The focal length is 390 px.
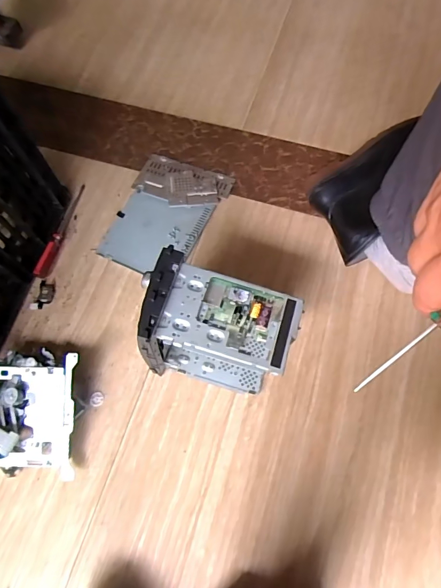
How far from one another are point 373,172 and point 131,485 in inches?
24.50

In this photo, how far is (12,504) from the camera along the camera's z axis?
1.872 feet

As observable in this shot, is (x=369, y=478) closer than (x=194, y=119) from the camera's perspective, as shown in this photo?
Yes

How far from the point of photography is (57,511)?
1.852ft

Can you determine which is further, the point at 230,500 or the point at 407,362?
the point at 407,362

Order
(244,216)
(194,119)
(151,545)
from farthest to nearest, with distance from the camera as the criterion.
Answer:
(194,119) > (244,216) > (151,545)

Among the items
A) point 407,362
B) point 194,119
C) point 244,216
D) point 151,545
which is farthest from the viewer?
point 194,119

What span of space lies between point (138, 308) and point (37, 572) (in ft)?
1.31

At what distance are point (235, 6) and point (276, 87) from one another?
0.30m

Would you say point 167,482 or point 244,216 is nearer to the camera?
point 167,482

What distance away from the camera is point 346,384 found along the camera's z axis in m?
0.60

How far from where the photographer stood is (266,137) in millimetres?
779

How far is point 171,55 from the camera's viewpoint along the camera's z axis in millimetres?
887

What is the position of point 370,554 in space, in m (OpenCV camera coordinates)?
(0.202, 0.352, 0.526)

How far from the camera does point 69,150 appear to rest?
78.4cm

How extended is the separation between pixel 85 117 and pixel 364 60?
0.62 m

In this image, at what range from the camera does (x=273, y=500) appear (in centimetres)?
55.1

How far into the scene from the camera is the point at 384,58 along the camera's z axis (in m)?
0.86

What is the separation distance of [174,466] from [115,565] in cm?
14.8

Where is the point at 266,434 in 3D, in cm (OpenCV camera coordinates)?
(6.9, 21.0, 58.3)

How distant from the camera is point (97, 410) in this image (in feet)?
1.99

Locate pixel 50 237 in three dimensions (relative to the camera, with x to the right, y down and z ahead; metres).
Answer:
(-0.306, -0.101, 0.700)

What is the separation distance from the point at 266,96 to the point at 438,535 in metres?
0.81
